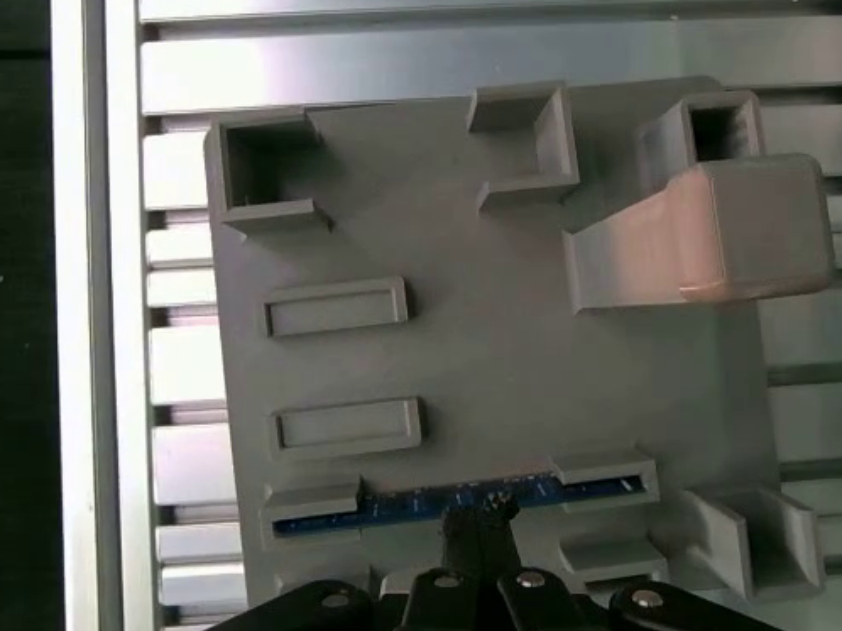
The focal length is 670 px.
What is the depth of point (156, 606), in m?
0.264
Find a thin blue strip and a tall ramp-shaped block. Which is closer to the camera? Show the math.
Thin blue strip: at (401, 504), depth: about 24.9 cm
Tall ramp-shaped block: at (707, 235), depth: about 13.5 cm
Depths: 13.5 < 24.9
Closer to the camera: tall ramp-shaped block
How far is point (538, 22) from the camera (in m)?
0.283
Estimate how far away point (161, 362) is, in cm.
26.9
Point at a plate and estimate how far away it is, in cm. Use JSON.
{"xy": [574, 398], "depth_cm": 26.8}
